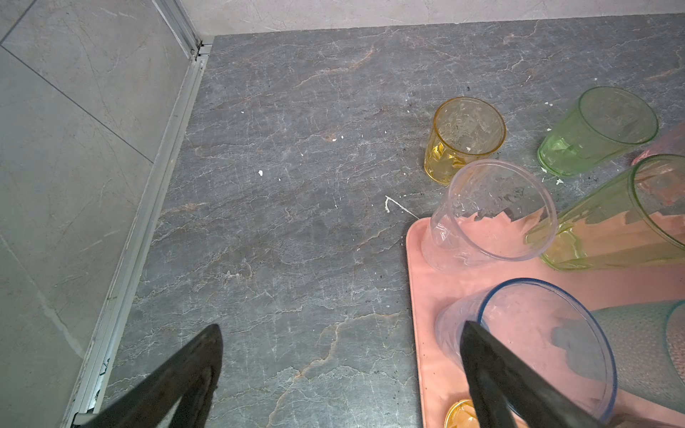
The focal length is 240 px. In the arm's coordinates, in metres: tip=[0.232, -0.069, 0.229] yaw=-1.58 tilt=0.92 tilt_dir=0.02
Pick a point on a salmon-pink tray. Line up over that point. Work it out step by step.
Salmon-pink tray: pixel (603, 289)
Where the gripper would land: (348, 332)
Error right in the image ≈ 0.315 m
Error up in the image ≈ 0.041 m
Image right, in the arm's axes = (cos(yaw), sin(yaw)) = (cos(-1.58), sin(-1.58)) = (-0.009, -1.000)
Image up, in the arm's axes = (-sin(yaw), cos(yaw)) = (1.000, -0.009)
Move = error right * image right + error up * image up = 0.315 * (-0.009, -1.000) + 0.041 * (1.000, -0.009) = (0.038, -0.315) m
Goal = tip + move = (0.232, -0.069) + (0.038, -0.315) = (0.270, -0.384) m
Length of the move = sqrt(0.038^2 + (-0.315)^2) = 0.317 m
Lined up before the move (within 0.02 m)? 0.317 >= 0.02, so no
